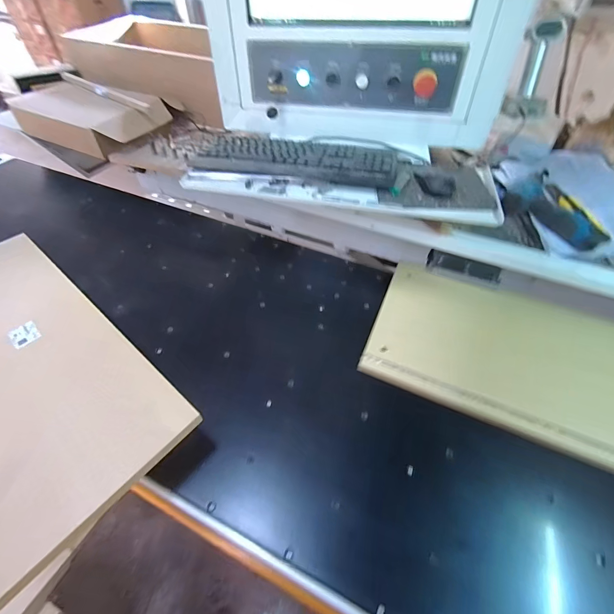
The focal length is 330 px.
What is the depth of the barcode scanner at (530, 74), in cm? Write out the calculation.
Edge pixels: (546, 19), (521, 118)
True size ~ 21.4 cm
Size in the image = sqrt((546 - 521)**2 + (118 - 19)**2) = 102 px
Depth = focal length * true size / size in the image = 330 * 21.4 / 102 = 69.2 cm
